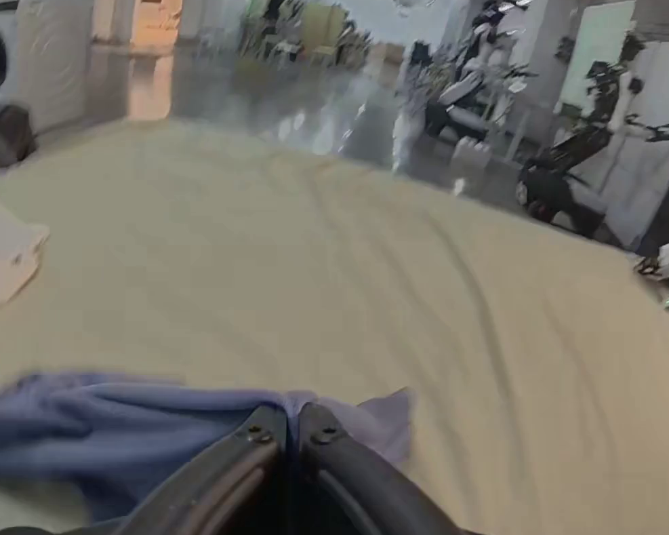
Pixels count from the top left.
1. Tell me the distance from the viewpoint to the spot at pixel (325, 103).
401.6 centimetres
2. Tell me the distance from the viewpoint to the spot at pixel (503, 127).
385.6 centimetres
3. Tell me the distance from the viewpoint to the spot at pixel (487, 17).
316.6 centimetres
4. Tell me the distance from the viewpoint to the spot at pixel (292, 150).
95.0 centimetres
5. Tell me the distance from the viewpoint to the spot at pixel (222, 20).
537.2 centimetres
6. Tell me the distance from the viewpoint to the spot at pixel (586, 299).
69.7 centimetres
